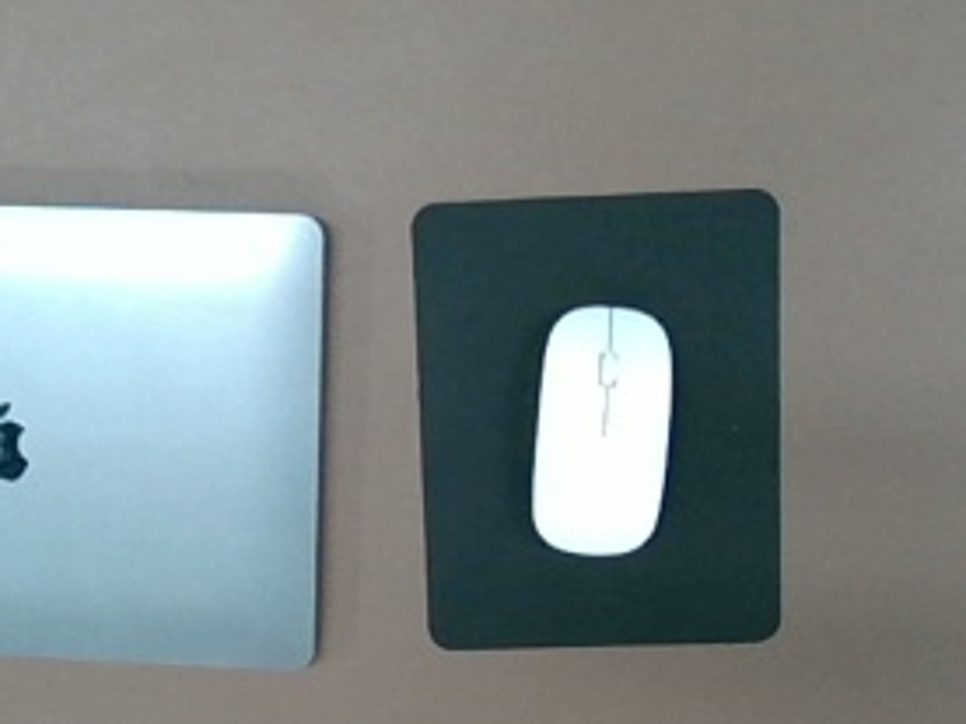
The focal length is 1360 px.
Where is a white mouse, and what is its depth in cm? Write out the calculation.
Location: (603, 386)
Endpoints: (592, 556), (613, 308)
Size in pixels = √((613 − 592)² + (556 − 308)²) = 249 px
True size ≈ 11.2 cm
Distance from the camera = focal length × true size / size in pixels = 1360 × 11.2 / 249 = 61.2 cm
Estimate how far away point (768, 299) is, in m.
0.61
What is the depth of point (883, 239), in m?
0.61
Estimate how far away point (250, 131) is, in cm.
61.3
